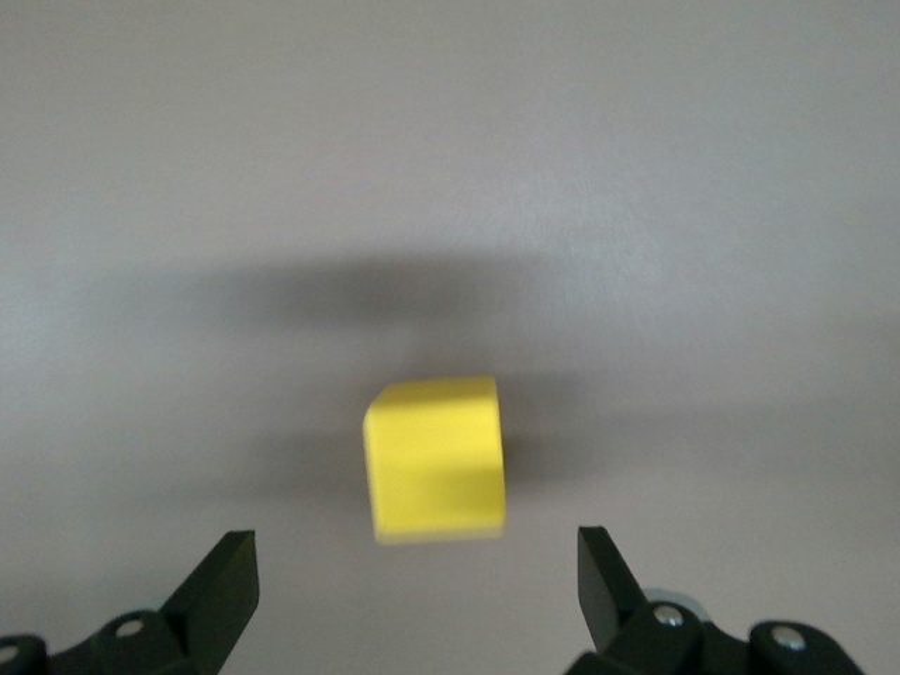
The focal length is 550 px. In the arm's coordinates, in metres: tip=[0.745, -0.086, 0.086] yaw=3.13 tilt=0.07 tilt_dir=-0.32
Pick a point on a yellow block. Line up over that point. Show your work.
Yellow block: at (432, 429)
Where the gripper would land: (431, 488)
Gap right in the image ~ 0.002 m
Gap up in the image ~ 0.023 m
Image right, in the arm's axes = (cos(yaw), sin(yaw)) = (cos(3.13), sin(3.13)) = (-1.000, 0.012)
Image up, in the arm's axes = (-sin(yaw), cos(yaw)) = (-0.012, -1.000)
Move = gap right * image right + gap up * image up = 0.002 * (-1.000, 0.012) + 0.023 * (-0.012, -1.000) = (-0.002, -0.023) m
New position = tip + move = (0.745, -0.086) + (-0.002, -0.023) = (0.743, -0.109) m
Length of the move = sqrt((-0.002)**2 + (-0.023)**2) = 0.023 m
Lined up to begin with (within 0.02 m)? 0.023 >= 0.02, so no
